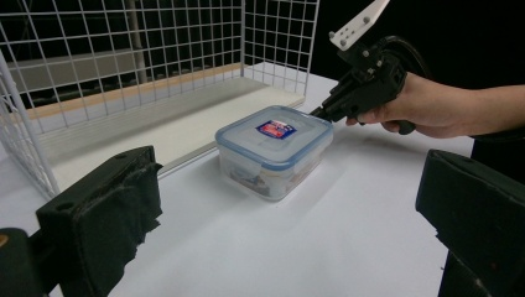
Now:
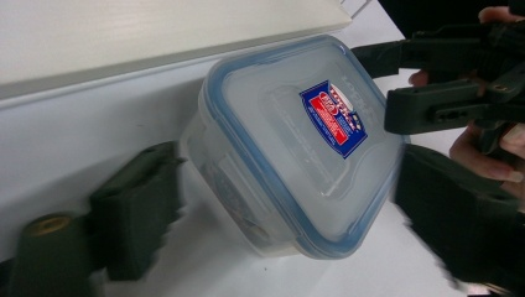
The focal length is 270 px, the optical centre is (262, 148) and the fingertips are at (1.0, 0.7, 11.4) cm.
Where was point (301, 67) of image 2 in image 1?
[255, 120]
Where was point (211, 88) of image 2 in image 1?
[216, 137]
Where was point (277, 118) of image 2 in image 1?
[246, 137]
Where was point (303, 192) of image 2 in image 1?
[264, 153]
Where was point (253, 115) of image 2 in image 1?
[235, 139]
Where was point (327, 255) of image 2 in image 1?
[280, 166]
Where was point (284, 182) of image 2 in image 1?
[253, 152]
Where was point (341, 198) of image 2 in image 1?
[284, 150]
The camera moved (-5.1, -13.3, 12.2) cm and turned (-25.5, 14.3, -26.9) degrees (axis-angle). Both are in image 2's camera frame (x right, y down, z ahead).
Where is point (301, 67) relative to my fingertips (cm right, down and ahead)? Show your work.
Match in image 1: (255, 120)
Lens distortion: small
Corrected for the turn = (255, 120) rotated by (25.5, -14.3, 26.9) degrees = (229, -34)
Shift in y = -34 - 67 = -101 px
Pixels from centre = -34 - 148 = -182 px
Depth = (focal length * move down - pixels from centre * move ahead) / shift = (270 * (-13.3) - (-182) * 12.2) / (-101) = (-3591 - (-2220.4)) / (-101) = -1370.6 / (-101) = 13.6 cm
Right of the camera = (x - centre x) * depth / focal length = (301 - 262) * 13.6 / 270 = 2.0 cm
Down from the camera = (y - centre y) * depth / focal length = (67 - 148) * 13.6 / 270 = -4.1 cm
From the fingertips = (right, down, depth) - fingertips = (2.0, -4.1, 13.6) - (1.0, 0.7, 11.4) = (1.0, -4.8, 2.2) cm
Is that point where the fingertips would close? no
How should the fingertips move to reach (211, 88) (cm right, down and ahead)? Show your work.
Match in image 1: (216, 137)
Lens distortion: small
Corrected for the turn = (216, 137) rotated by (25.5, -14.3, 26.9) degrees = (176, -41)
Shift in y = -41 - 88 = -129 px
Pixels from centre = -41 - 148 = -189 px
Depth = (focal length * move down - pixels from centre * move ahead) / shift = (270 * (-13.3) - (-189) * 12.2) / (-129) = (-3591 - (-2305.8)) / (-129) = -1285.2 / (-129) = 10.0 cm
Right of the camera = (x - centre x) * depth / focal length = (211 - 262) * 10.0 / 270 = -1.9 cm
Down from the camera = (y - centre y) * depth / focal length = (88 - 148) * 10.0 / 270 = -2.2 cm
From the fingertips = (right, down, depth) - fingertips = (-1.9, -2.2, 10.0) - (1.0, 0.7, 11.4) = (-2.9, -2.9, -1.4) cm
Is that point where the fingertips would close? no
